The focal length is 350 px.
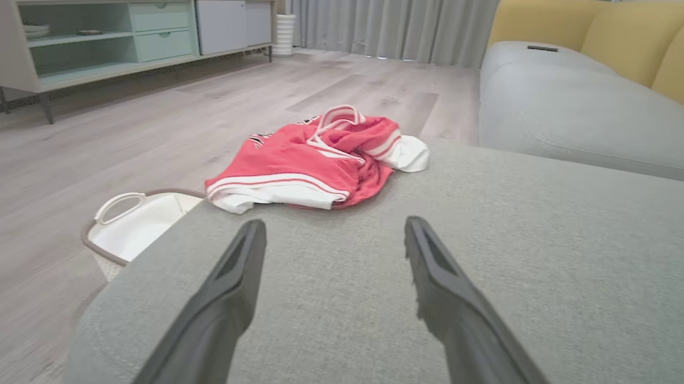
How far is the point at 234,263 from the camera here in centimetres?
9.0

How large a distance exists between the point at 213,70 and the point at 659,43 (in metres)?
2.672

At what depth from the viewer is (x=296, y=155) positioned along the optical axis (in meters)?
0.374

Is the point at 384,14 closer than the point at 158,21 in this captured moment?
No

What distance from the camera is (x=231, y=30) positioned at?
2.509 metres

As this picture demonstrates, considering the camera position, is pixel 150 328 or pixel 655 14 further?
pixel 655 14

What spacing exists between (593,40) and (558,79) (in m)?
1.620

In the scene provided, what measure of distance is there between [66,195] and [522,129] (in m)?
1.270

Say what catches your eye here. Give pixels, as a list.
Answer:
- low cabinet [89,39]

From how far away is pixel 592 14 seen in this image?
2.417m

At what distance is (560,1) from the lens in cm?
251.4

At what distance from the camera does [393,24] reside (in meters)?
3.765

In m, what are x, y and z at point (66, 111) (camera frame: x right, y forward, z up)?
(-1.359, 1.671, 0.399)

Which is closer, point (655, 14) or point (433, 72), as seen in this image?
point (655, 14)

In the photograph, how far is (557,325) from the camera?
0.786ft

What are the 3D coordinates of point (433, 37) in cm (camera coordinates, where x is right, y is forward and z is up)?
(95.9, 370.7, 162.1)

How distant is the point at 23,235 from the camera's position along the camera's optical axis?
33.48 inches

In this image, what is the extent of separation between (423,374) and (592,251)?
0.199m
